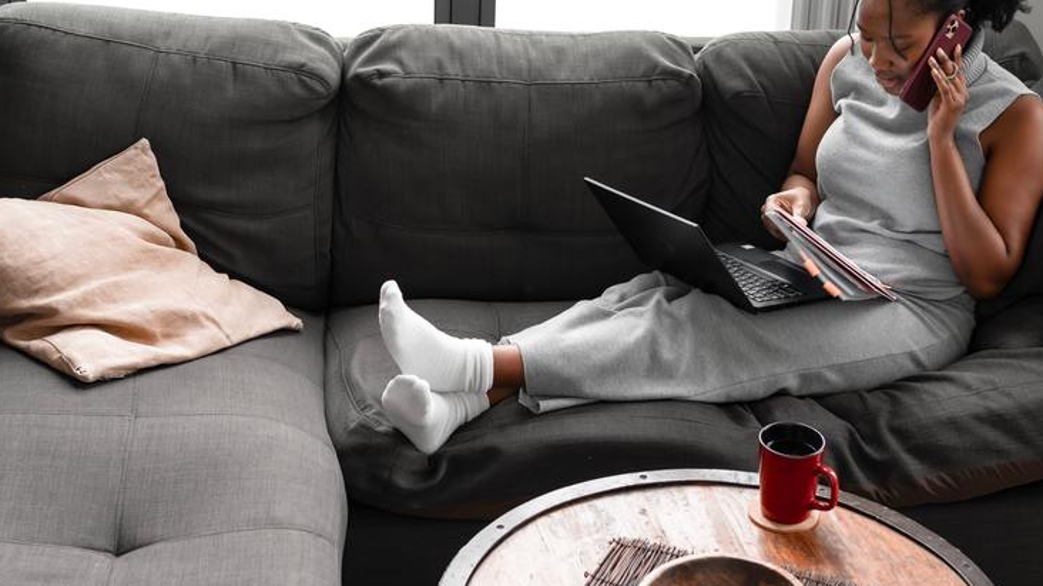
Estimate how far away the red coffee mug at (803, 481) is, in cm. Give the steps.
Endpoints: (798, 422), (798, 526)
Physical size ≈ 11.8 cm
Size in the image = 526 - 422 = 104 px
Focal length ≈ 1570 px
Distance = focal length × physical size / size in the image = 1570 × 11.8 / 104 = 178.1 cm
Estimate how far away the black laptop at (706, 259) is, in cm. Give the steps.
Endpoints: (593, 197), (827, 292)
Physical size ≈ 38.9 cm
Size in the image = √((827 - 593)² + (292 - 197)²) = 253 px
Distance = focal length × physical size / size in the image = 1570 × 38.9 / 253 = 241.4 cm
